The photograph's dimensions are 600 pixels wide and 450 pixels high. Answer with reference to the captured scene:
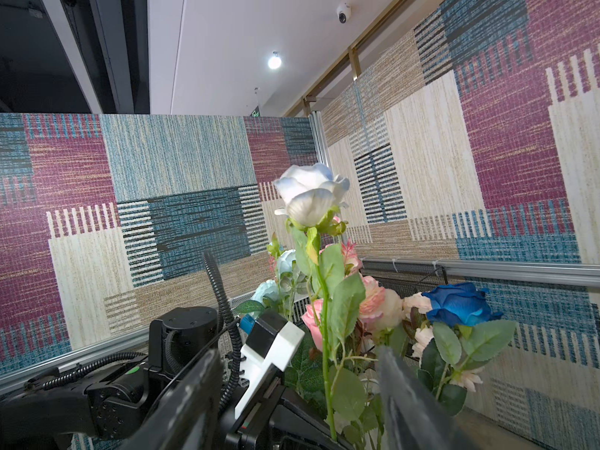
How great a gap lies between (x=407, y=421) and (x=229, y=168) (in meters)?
0.810

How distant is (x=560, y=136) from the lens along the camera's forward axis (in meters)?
0.445

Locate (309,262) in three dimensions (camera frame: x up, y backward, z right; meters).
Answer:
(-0.034, -0.246, 0.009)

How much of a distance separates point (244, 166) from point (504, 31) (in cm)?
69.2

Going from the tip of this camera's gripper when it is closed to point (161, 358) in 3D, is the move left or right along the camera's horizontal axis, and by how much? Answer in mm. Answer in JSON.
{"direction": "left", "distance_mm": 147}

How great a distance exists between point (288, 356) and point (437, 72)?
65.3 centimetres

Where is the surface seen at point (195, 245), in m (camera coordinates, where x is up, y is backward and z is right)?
(-0.057, -0.742, -0.305)

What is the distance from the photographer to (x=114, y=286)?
2.088 feet

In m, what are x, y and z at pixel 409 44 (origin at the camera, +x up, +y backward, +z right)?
(0.418, -0.620, 0.271)

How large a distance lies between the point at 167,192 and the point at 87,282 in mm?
276

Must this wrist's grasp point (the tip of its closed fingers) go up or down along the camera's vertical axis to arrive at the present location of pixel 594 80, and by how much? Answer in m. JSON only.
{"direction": "up", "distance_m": 0.266}

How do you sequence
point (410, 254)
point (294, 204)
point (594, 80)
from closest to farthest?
point (294, 204), point (594, 80), point (410, 254)

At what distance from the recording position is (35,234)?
0.570 metres

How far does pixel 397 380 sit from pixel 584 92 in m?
0.603

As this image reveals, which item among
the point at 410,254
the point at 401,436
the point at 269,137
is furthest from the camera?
the point at 269,137

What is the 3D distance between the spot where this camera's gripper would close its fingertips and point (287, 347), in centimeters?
14.6

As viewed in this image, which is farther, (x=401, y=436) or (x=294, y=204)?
(x=294, y=204)

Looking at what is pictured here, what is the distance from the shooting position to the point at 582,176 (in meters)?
0.436

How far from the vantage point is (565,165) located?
0.450 m

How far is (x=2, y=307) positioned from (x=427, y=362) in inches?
32.11

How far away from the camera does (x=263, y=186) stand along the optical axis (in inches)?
33.92

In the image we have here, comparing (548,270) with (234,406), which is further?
(548,270)

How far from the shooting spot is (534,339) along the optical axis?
1.815 ft

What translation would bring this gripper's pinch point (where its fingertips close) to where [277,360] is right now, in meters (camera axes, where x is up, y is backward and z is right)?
(-0.066, -0.137, -0.019)

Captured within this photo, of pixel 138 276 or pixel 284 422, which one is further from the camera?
pixel 138 276

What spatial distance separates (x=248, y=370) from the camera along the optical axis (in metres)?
0.245

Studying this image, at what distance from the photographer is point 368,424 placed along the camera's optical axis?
29.6 cm
